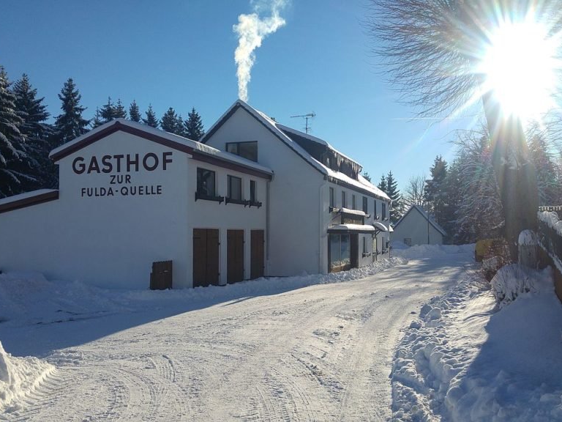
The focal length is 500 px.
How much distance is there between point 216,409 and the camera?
5533mm

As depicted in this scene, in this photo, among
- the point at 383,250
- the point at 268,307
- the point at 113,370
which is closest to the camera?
the point at 113,370

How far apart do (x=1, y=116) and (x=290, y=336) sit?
86.8 feet

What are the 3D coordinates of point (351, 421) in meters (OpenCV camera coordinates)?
(0.73, 2.19, 5.20)

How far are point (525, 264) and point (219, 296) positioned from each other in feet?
33.7

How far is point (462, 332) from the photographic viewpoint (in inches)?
305

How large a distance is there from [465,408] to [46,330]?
8.95 metres

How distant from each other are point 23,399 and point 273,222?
18.7m

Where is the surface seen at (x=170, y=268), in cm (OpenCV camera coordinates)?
(-382, 199, 1716)

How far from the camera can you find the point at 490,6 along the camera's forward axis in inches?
397

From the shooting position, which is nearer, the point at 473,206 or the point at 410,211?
the point at 473,206

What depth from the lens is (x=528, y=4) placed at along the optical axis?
997cm

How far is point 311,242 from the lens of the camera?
23.8 meters

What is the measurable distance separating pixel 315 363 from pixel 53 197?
14469 millimetres

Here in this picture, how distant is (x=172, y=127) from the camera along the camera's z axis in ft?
183

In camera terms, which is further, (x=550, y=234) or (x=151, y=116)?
(x=151, y=116)

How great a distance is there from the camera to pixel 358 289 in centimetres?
1798

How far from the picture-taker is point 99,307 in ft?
46.6

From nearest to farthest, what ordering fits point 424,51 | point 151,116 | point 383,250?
point 424,51
point 383,250
point 151,116

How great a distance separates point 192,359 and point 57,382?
6.45 feet

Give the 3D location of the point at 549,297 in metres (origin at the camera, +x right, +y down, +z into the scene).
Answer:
(3.96, 1.27, 7.42)

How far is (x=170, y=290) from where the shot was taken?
16.6 metres

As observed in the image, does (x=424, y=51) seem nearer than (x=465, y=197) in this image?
Yes
